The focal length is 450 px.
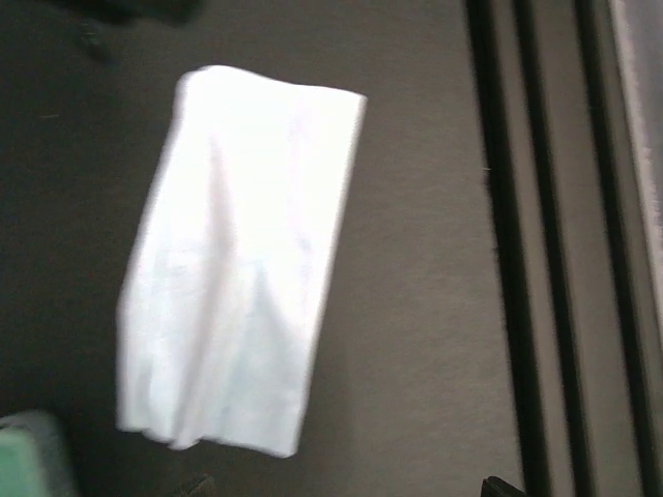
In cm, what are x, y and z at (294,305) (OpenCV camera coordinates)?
(-1.3, 2.1, 16.5)

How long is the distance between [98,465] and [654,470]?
0.21m

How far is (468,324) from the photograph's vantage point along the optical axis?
0.17 metres

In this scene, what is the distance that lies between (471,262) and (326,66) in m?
0.10

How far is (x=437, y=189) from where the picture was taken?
0.18 m

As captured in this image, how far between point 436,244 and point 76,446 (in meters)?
0.15

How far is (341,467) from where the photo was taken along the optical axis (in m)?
0.16

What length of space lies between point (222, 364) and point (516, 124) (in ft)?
0.49

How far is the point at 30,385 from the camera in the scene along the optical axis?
6.10 inches

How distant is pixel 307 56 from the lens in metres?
0.18

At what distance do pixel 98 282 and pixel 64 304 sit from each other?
0.044 ft

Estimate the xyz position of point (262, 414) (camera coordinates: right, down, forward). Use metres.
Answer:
(-0.024, 0.059, 0.161)

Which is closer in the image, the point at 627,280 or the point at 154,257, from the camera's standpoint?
the point at 154,257

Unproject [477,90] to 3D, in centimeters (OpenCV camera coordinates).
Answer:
(6.1, -6.6, 18.6)

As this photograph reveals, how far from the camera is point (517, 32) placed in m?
0.19

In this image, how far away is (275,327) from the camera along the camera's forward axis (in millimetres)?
164

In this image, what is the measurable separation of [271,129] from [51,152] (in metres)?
0.08

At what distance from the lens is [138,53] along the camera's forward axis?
173 mm

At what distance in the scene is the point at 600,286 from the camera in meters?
0.18

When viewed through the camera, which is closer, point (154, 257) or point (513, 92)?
point (154, 257)
